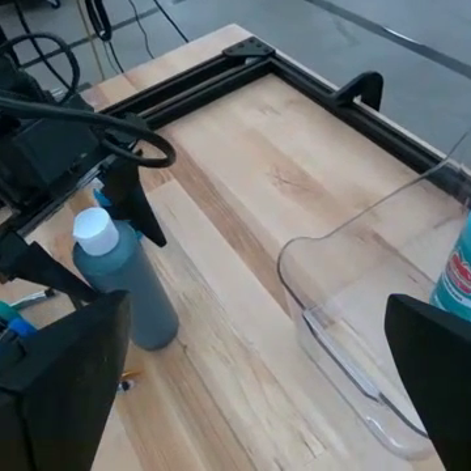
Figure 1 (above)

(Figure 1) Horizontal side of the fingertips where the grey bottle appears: left
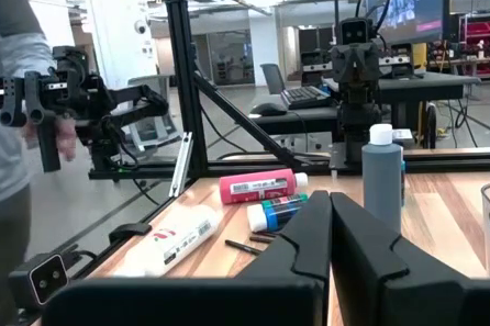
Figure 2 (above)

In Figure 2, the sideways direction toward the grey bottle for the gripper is right.
